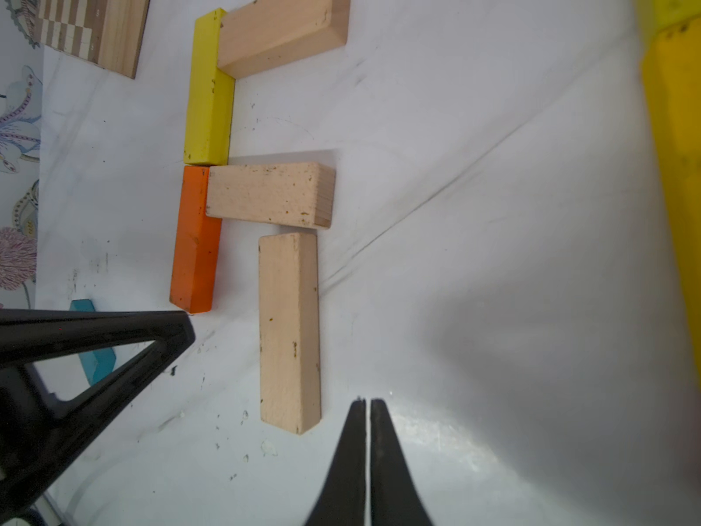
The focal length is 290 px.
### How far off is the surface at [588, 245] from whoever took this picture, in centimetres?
9.1

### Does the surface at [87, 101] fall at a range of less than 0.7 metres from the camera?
yes

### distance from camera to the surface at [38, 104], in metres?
0.500

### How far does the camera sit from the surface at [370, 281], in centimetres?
13.6

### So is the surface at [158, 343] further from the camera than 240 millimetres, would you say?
no

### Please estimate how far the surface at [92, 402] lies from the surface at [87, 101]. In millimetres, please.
362

